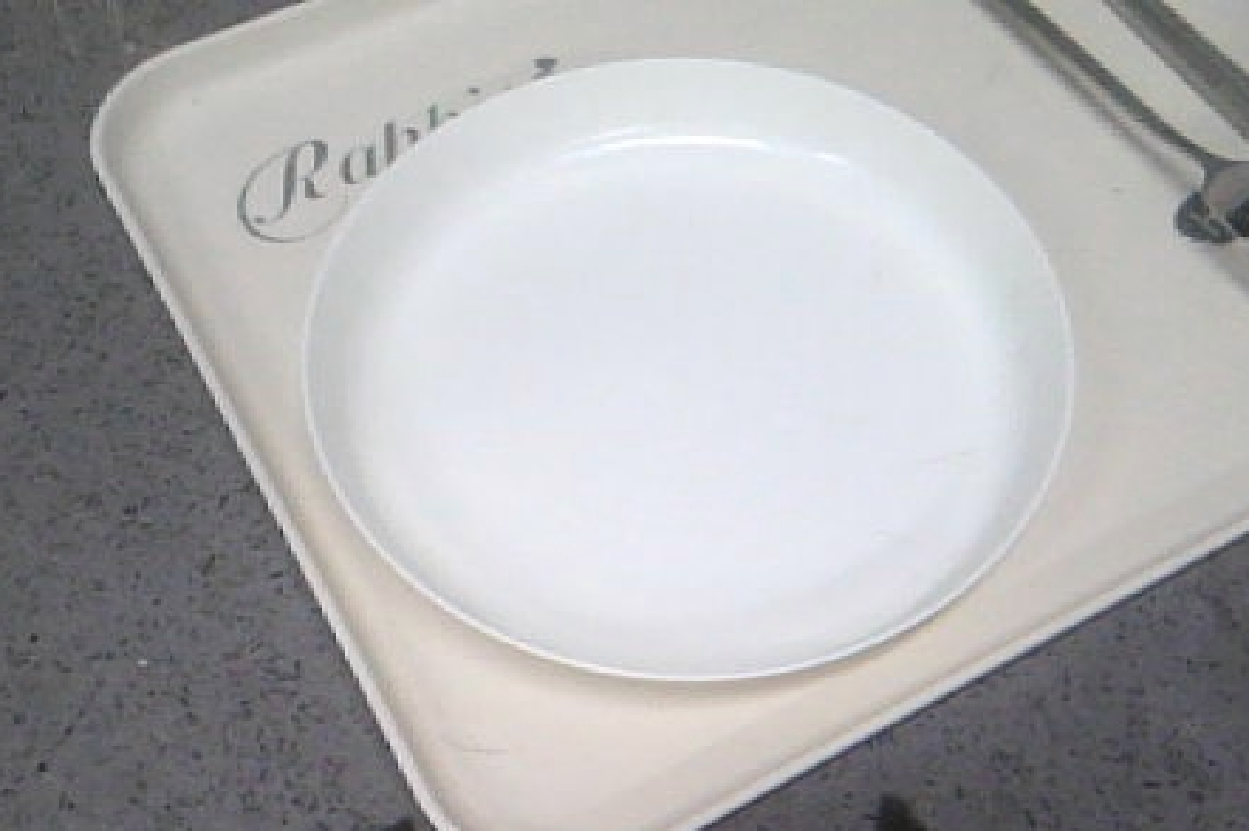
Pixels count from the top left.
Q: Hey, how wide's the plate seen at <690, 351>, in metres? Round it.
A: Something like 0.18 m.
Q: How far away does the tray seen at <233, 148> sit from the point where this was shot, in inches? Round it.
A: Maybe 15 in.
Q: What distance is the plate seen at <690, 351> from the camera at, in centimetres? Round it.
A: 35 cm from the camera.
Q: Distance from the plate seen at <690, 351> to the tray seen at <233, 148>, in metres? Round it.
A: Somewhere around 0.15 m.
